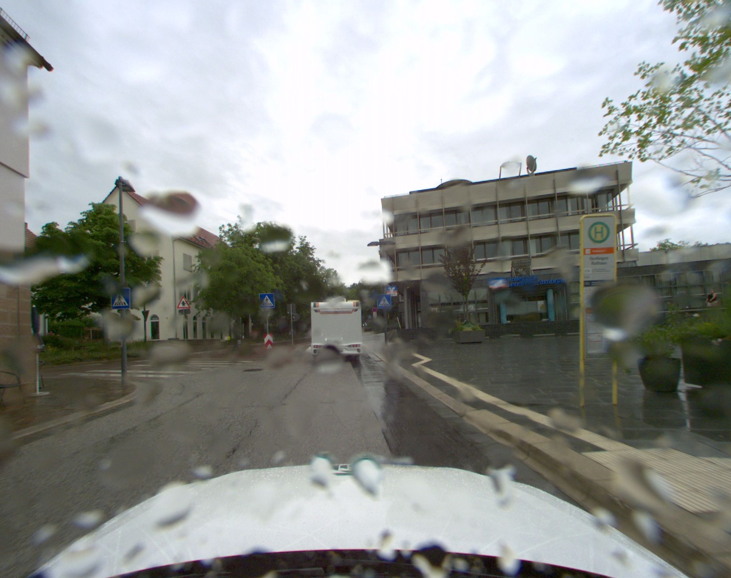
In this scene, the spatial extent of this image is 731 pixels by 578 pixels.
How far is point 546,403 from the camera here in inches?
252

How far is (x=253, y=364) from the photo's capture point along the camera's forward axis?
15.3 m

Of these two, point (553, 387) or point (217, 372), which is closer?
point (553, 387)

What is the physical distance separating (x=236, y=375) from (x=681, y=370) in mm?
11038

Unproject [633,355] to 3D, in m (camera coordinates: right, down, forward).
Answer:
(5.11, 1.29, 7.42)

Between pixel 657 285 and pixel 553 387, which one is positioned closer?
pixel 553 387

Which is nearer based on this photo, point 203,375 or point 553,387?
point 553,387

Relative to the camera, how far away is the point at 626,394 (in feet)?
21.7

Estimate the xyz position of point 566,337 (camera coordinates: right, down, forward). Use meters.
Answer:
(3.25, 0.80, 6.26)

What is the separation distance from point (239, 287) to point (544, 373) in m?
16.4

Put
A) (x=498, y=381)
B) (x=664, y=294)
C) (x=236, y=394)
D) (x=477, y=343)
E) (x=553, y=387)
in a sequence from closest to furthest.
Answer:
(x=553, y=387) < (x=236, y=394) < (x=498, y=381) < (x=477, y=343) < (x=664, y=294)

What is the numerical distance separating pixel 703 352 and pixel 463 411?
4354 millimetres

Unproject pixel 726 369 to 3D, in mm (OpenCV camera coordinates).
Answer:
(5834, 1320, 6357)

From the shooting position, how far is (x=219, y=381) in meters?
10.4

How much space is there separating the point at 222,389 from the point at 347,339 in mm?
7445

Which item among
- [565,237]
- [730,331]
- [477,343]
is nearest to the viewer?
[730,331]

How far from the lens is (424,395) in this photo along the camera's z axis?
311 inches

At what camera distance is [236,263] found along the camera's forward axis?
2194 cm

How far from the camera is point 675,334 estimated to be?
697cm

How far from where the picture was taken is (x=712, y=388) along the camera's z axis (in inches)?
265

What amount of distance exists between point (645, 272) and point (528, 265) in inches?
322

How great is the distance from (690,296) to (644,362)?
97.1ft

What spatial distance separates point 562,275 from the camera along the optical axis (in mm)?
31447
